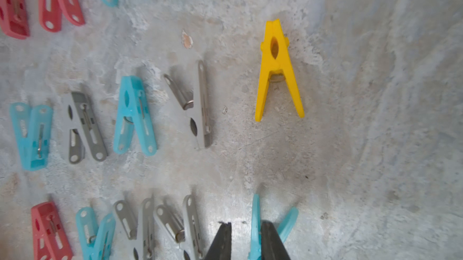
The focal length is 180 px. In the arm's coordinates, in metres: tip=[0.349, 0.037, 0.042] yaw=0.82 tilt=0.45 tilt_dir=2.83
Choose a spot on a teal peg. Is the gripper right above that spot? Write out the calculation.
Teal peg: at (255, 216)
Going straight down, the gripper lands at: (256, 202)
Error right in the image ≈ 0.000 m
Error up in the image ≈ -0.010 m
Image right, in the arm's axes = (cos(yaw), sin(yaw)) = (cos(0.82), sin(0.82)) = (0.682, 0.731)
Image up, in the arm's axes = (-sin(yaw), cos(yaw)) = (-0.731, 0.682)
Move = error right × image right + error up × image up = 0.000 × (0.682, 0.731) + (-0.010) × (-0.731, 0.682) = (0.007, -0.007) m
Target = tip + move = (0.349, 0.037) + (0.007, -0.007) = (0.356, 0.030) m
Length of the move = √(0.007² + (-0.007)²) = 0.010 m
Lined up (within 0.02 m)? 0.010 < 0.02, so yes
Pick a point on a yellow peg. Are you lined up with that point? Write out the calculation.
Yellow peg: at (275, 64)
Going straight down, the gripper lands at: (256, 202)
Error right in the image ≈ 0.013 m
Error up in the image ≈ 0.084 m
Image right, in the arm's axes = (cos(yaw), sin(yaw)) = (cos(0.82), sin(0.82)) = (0.682, 0.731)
Image up, in the arm's axes = (-sin(yaw), cos(yaw)) = (-0.731, 0.682)
Move = error right × image right + error up × image up = 0.013 × (0.682, 0.731) + 0.084 × (-0.731, 0.682) = (-0.053, 0.067) m
Target = tip + move = (0.349, 0.037) + (-0.053, 0.067) = (0.296, 0.104) m
Length of the move = √((-0.053)² + 0.067²) = 0.085 m
Lined up (within 0.02 m)? 0.085 ≥ 0.02, so no
